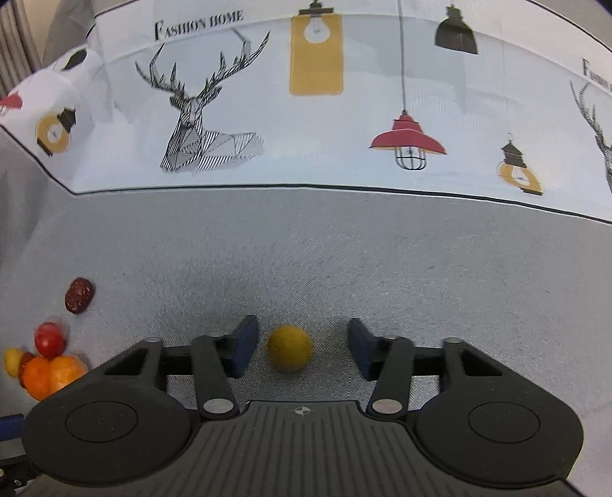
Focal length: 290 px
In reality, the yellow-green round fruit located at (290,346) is 2.6 cm wide.
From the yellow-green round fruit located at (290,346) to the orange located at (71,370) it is 15.6 cm.
